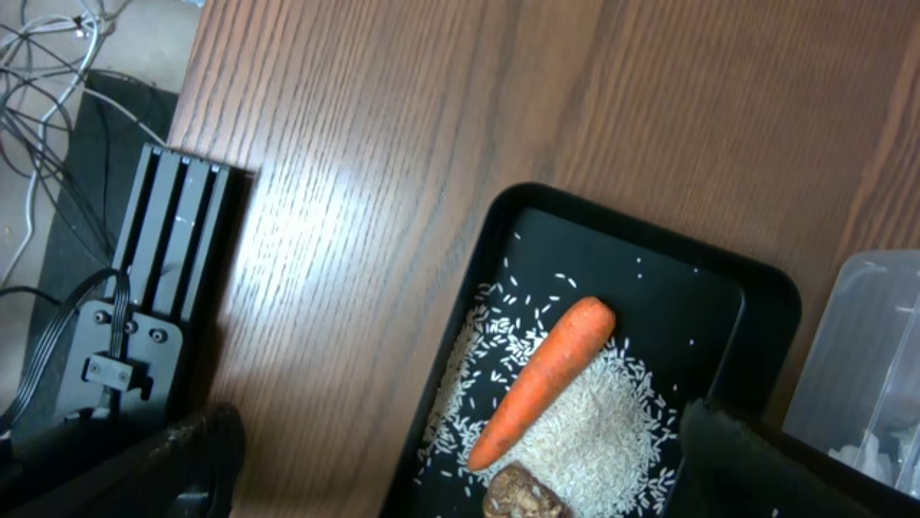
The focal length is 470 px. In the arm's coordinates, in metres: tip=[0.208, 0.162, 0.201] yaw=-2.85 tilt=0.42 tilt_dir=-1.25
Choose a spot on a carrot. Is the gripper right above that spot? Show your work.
Carrot: at (569, 347)
Spot straight below the gripper: (466, 302)
Offset right in the image ≈ 0.063 m
Offset up in the image ≈ -0.024 m
Image right, in the arm's axes = (cos(yaw), sin(yaw)) = (cos(-2.85), sin(-2.85)) = (-0.958, -0.287)
Image up, in the arm's axes = (-sin(yaw), cos(yaw)) = (0.287, -0.958)
Move = offset right × image right + offset up × image up = 0.063 × (-0.958, -0.287) + (-0.024) × (0.287, -0.958) = (-0.067, 0.005) m
Target = tip + move = (0.208, 0.162) + (-0.067, 0.005) = (0.141, 0.167) m
Distance to move = √((-0.067)² + 0.005²) = 0.067 m
Lined up (within 0.02 m)? 0.067 ≥ 0.02, so no
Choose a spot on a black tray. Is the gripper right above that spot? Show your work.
Black tray: at (687, 294)
Spot straight below the gripper: (466, 302)
Offset right in the image ≈ 0.143 m
Offset up in the image ≈ 0.006 m
Image right, in the arm's axes = (cos(yaw), sin(yaw)) = (cos(-2.85), sin(-2.85)) = (-0.958, -0.287)
Image up, in the arm's axes = (-sin(yaw), cos(yaw)) = (0.287, -0.958)
Move = offset right × image right + offset up × image up = 0.143 × (-0.958, -0.287) + 0.006 × (0.287, -0.958) = (-0.135, -0.047) m
Target = tip + move = (0.208, 0.162) + (-0.135, -0.047) = (0.073, 0.115) m
Distance to move = √((-0.135)² + (-0.047)²) = 0.143 m
Lined up (within 0.02 m)? 0.143 ≥ 0.02, so no
